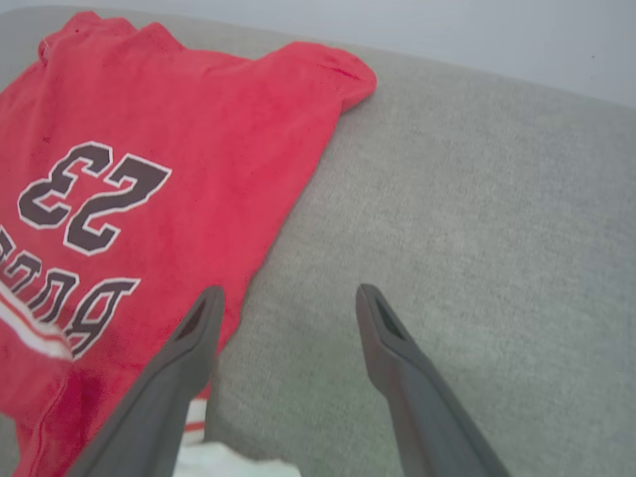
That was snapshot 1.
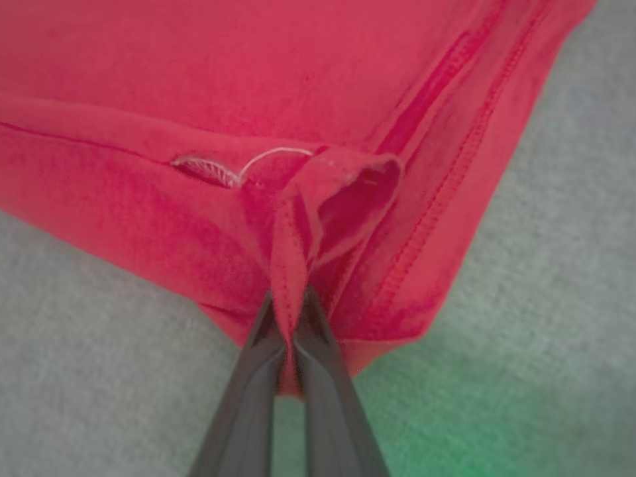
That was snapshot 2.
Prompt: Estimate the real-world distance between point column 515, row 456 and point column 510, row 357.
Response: 2.5 centimeters.

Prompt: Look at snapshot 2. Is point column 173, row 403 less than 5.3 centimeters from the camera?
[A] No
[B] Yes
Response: [A]

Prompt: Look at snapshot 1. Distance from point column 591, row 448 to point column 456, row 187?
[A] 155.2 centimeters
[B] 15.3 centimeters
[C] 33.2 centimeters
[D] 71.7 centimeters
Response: [B]

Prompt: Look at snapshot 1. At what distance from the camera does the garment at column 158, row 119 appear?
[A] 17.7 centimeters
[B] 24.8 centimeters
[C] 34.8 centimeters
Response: [B]

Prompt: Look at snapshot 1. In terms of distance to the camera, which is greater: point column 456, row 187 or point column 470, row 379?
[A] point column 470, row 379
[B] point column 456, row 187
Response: [B]

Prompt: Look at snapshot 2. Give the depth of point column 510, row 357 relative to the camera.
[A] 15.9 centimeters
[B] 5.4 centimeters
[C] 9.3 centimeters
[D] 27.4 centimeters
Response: [C]

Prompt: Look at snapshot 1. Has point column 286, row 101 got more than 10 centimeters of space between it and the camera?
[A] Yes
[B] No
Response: [A]

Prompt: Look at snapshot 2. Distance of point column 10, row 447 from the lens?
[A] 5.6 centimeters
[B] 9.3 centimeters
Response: [B]

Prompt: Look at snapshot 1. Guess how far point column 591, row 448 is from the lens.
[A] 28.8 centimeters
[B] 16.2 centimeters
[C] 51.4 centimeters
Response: [B]

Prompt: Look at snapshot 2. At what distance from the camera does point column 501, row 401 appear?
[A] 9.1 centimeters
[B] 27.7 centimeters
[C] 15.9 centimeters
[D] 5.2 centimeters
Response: [A]

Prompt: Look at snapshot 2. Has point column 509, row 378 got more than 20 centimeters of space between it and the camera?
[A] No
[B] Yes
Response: [A]

